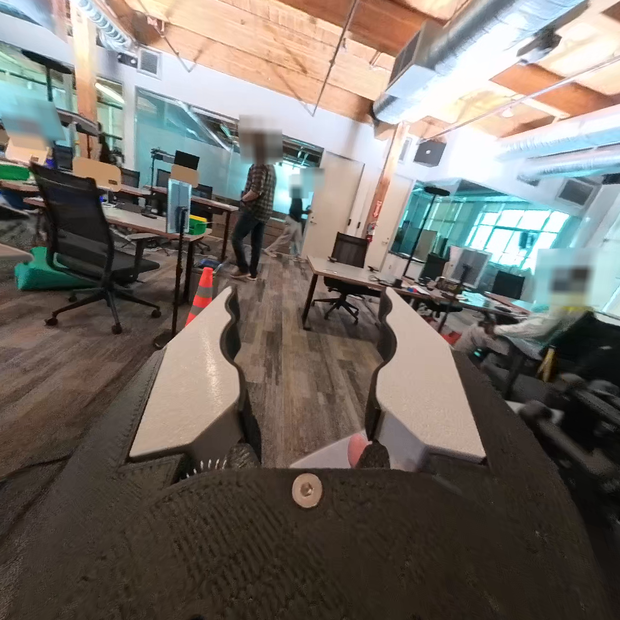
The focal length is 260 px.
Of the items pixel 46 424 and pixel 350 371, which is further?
pixel 350 371

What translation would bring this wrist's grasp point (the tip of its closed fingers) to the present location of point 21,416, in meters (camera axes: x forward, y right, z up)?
(1.006, -1.286, -0.486)

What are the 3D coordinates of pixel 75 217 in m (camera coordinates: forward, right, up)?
(1.617, -1.459, 0.573)

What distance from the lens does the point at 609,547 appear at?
0.50 m

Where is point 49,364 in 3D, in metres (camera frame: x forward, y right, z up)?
(1.461, -1.461, -0.307)

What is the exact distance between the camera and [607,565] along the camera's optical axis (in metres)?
0.47

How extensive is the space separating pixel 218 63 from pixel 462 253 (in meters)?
5.70

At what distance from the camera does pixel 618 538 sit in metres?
0.53

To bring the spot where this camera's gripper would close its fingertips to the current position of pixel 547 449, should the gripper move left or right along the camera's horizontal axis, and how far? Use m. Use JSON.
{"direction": "right", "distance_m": 0.458}

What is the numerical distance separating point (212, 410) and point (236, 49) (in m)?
6.84

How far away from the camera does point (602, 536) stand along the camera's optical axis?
0.52m

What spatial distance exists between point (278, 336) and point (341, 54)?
447.5 cm

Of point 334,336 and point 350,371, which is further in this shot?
point 334,336

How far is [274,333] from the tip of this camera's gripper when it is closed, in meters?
2.37

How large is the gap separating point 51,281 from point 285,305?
6.939ft

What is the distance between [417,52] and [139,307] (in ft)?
11.00

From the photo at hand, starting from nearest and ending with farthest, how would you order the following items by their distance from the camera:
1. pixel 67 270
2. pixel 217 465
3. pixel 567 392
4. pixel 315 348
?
pixel 217 465 < pixel 567 392 < pixel 67 270 < pixel 315 348

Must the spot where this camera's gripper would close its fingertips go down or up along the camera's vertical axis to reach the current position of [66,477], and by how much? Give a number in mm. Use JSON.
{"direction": "down", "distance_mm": 50}

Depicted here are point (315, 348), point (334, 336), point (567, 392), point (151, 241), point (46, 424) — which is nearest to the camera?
point (567, 392)

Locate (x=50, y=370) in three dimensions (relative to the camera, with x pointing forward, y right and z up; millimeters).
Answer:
(1426, -1424, -334)

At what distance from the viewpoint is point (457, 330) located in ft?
13.62

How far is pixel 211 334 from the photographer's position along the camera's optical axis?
3.81 inches

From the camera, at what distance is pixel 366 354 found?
2.59 m

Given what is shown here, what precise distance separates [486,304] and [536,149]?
292.4 centimetres

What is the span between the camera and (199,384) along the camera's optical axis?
0.253ft

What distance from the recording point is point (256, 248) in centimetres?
379.6
